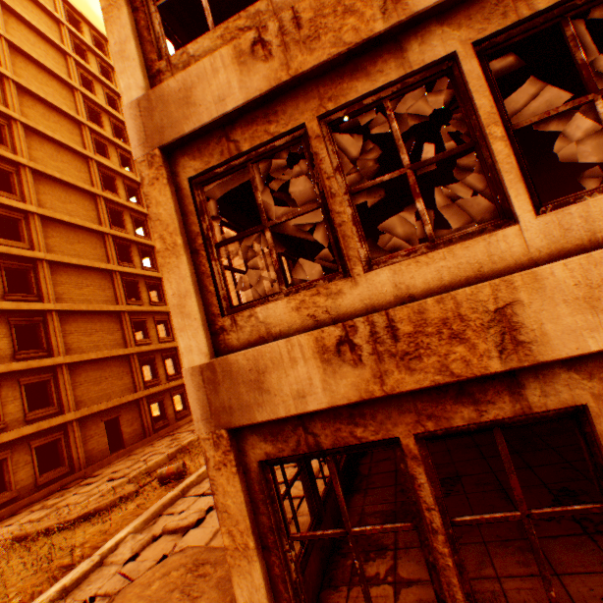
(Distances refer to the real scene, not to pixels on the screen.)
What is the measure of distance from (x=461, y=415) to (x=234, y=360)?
6.68 feet

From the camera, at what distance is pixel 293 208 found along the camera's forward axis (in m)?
6.49

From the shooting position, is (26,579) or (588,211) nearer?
(588,211)

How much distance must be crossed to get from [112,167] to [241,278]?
2879 cm

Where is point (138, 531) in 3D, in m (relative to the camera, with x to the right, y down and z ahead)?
(-3.90, 5.53, 7.49)

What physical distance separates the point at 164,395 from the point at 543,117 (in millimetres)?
26169

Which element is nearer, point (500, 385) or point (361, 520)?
point (500, 385)

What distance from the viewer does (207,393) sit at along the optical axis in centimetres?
309

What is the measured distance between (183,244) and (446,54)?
9.67ft

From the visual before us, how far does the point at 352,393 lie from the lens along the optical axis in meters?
2.69

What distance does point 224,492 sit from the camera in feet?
9.86

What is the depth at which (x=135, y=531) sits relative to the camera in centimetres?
742

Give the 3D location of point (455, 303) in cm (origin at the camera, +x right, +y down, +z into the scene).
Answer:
(122, 2, 249)

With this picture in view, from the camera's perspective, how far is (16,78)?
1985 centimetres

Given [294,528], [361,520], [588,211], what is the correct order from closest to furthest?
[588,211] < [361,520] < [294,528]

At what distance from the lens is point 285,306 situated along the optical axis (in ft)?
9.93

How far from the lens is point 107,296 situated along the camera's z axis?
862 inches

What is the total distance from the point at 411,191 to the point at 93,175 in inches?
1105

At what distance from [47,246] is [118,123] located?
15.8 metres

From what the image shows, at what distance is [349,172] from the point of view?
18.4 ft

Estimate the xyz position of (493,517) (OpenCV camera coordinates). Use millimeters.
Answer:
(1553, 1747, 2536)

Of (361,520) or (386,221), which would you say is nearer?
(361,520)

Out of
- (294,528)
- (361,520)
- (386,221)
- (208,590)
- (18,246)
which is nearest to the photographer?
(208,590)
